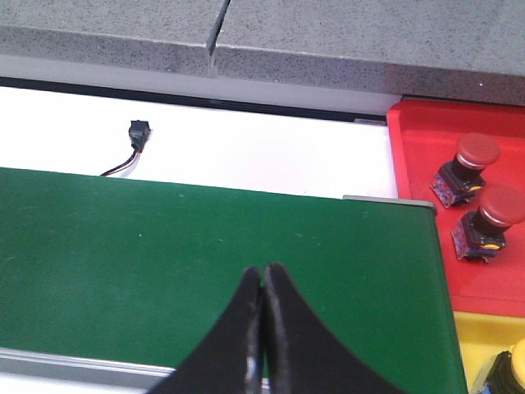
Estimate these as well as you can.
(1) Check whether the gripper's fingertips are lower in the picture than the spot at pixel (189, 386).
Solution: no
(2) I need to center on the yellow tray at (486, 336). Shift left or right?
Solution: right
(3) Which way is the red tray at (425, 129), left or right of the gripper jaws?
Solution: right
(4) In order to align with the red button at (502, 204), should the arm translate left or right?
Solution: right
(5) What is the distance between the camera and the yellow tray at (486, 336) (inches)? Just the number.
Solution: 13
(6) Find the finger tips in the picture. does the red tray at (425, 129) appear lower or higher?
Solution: higher
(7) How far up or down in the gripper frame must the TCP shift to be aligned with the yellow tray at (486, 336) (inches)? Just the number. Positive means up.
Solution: -6
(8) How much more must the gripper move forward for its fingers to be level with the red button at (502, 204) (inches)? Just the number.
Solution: 9
